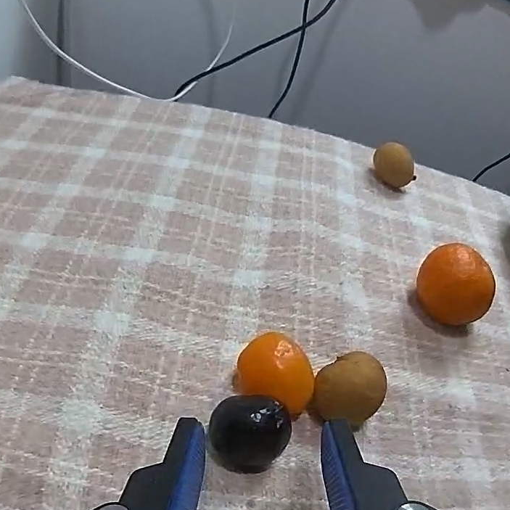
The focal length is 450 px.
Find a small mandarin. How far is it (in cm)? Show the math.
Position in the image: (276, 371)
Endpoints: (240, 351), (314, 389)
Apparent size = √((314 - 240)² + (389 - 351)²) = 83 px
True size ≈ 2.8 cm
Distance = focal length × true size / apparent size = 450 × 2.8 / 83 = 15.2 cm
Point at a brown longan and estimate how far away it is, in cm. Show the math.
Position in the image: (350, 385)
Endpoints: (315, 378), (385, 398)
Apparent size = √((385 - 315)² + (398 - 378)²) = 73 px
True size ≈ 2.6 cm
Distance = focal length × true size / apparent size = 450 × 2.6 / 73 = 16.0 cm
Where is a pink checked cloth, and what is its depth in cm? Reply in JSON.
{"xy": [18, 268], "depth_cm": 16.3}
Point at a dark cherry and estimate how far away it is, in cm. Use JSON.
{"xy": [249, 432], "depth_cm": 12.7}
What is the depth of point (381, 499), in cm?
8.5
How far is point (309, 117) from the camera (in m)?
0.440
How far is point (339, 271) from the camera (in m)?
0.208
